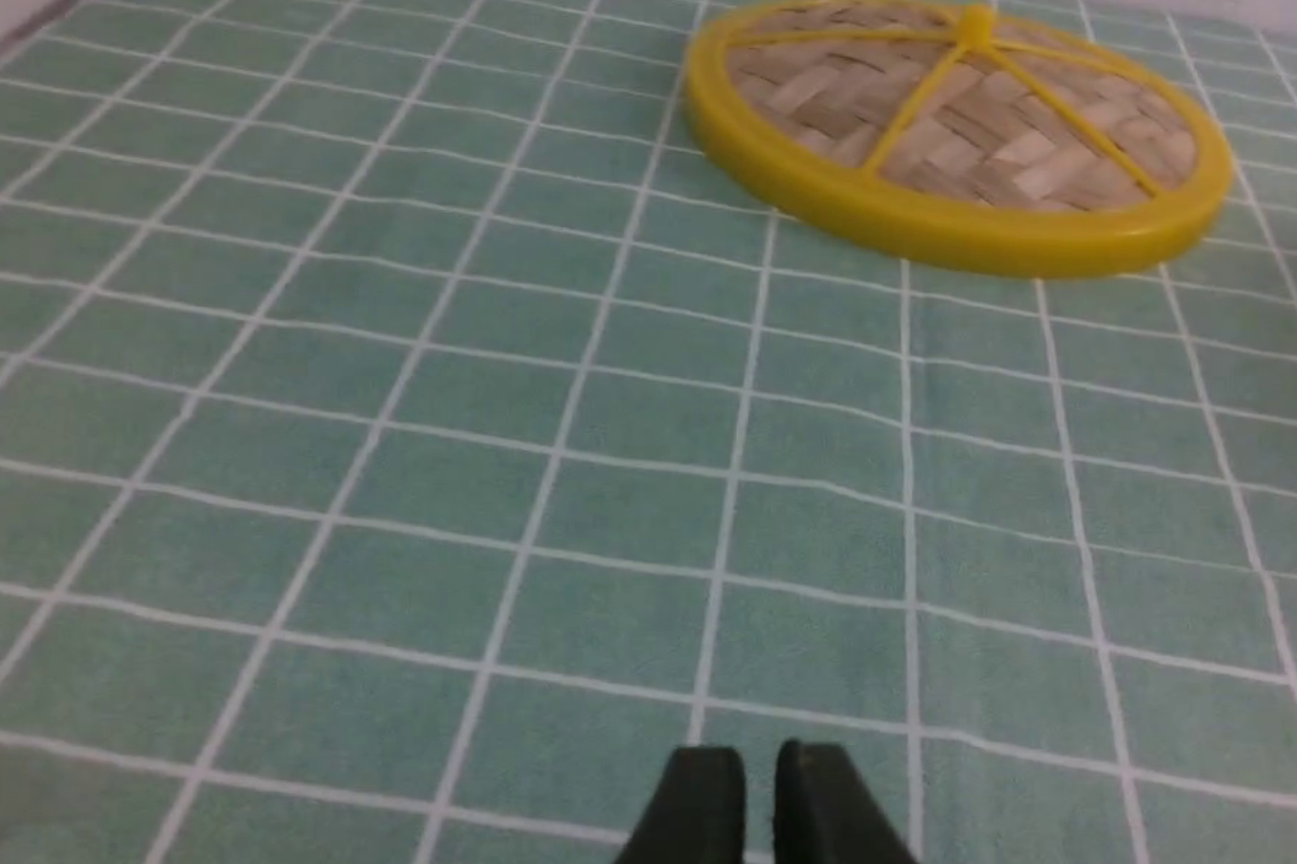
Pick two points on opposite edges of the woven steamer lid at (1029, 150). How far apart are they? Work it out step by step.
Physical span ≈ 21.1 cm
Edges: (689, 73), (1223, 194)
Apparent span = √((1223 - 689)² + (194 - 73)²) = 548 px
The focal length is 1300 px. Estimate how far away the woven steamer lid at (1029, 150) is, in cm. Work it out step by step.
Distance = focal length · physical span / apparent span = 1300 · 21.1 / 548 = 50.1 cm
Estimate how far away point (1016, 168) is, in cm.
48.1
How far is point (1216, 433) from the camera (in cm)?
40.9
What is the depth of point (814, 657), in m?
0.31
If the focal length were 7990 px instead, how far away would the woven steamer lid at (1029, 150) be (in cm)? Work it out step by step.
Distance = focal length · physical span / apparent span = 7990 · 21.1 / 548 = 307.6 cm
